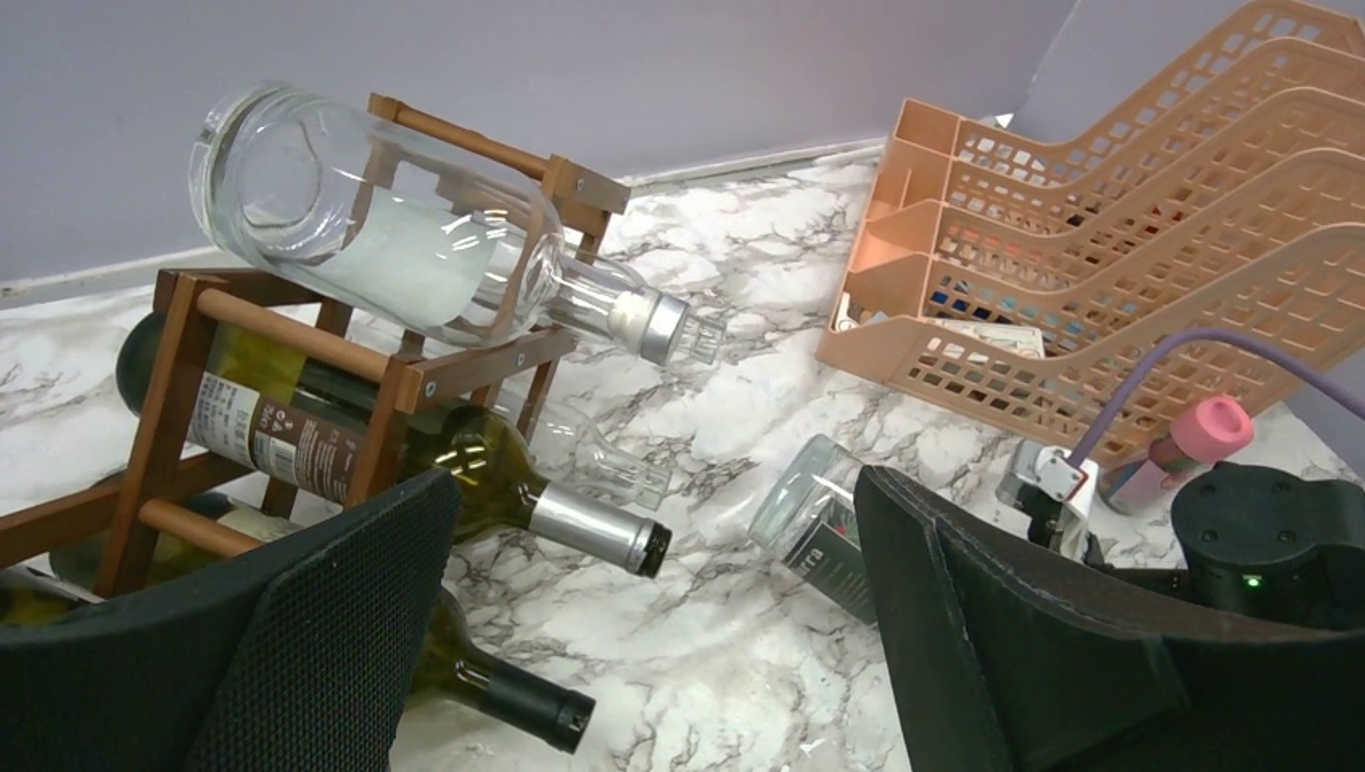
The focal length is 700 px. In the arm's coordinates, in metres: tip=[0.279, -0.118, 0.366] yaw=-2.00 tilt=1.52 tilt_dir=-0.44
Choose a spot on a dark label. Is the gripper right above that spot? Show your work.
Dark label: pixel (826, 555)
Spot straight below the gripper: (589, 767)
Error right in the picture: about 0.146 m
Error up in the picture: about 0.119 m
Picture right, in the arm's axes = (cos(yaw), sin(yaw)) = (cos(-2.00), sin(-2.00)) = (-0.416, -0.909)
Picture up, in the arm's axes = (-sin(yaw), cos(yaw)) = (0.909, -0.416)
Move = error right * picture right + error up * picture up = 0.146 * (-0.416, -0.909) + 0.119 * (0.909, -0.416) = (0.047, -0.182) m
New position = tip + move = (0.279, -0.118) + (0.047, -0.182) = (0.326, -0.300) m
Length of the move = sqrt(0.047^2 + (-0.182)^2) = 0.188 m
Lined up (within 0.02 m)? 0.188 >= 0.02, so no
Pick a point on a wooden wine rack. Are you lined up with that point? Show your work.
Wooden wine rack: pixel (202, 298)
Spot straight below the gripper: (589, 767)
Error right in the picture: about -0.193 m
Error up in the picture: about 0.147 m
Picture right, in the arm's axes = (cos(yaw), sin(yaw)) = (cos(-2.00), sin(-2.00)) = (-0.416, -0.909)
Picture up, in the arm's axes = (-sin(yaw), cos(yaw)) = (0.909, -0.416)
Move = error right * picture right + error up * picture up = -0.193 * (-0.416, -0.909) + 0.147 * (0.909, -0.416) = (0.214, 0.114) m
New position = tip + move = (0.279, -0.118) + (0.214, 0.114) = (0.493, -0.004) m
Length of the move = sqrt(0.214^2 + 0.114^2) = 0.242 m
Lined up (within 0.02 m)? 0.242 >= 0.02, so no
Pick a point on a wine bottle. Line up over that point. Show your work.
Wine bottle: pixel (282, 409)
Spot straight below the gripper: (589, 767)
Error right in the picture: about -0.163 m
Error up in the picture: about 0.121 m
Picture right, in the arm's axes = (cos(yaw), sin(yaw)) = (cos(-2.00), sin(-2.00)) = (-0.416, -0.909)
Picture up, in the arm's axes = (-sin(yaw), cos(yaw)) = (0.909, -0.416)
Move = error right * picture right + error up * picture up = -0.163 * (-0.416, -0.909) + 0.121 * (0.909, -0.416) = (0.178, 0.098) m
New position = tip + move = (0.279, -0.118) + (0.178, 0.098) = (0.457, -0.020) m
Length of the move = sqrt(0.178^2 + 0.098^2) = 0.203 m
Lined up to begin with (within 0.02 m)? 0.203 >= 0.02, so no
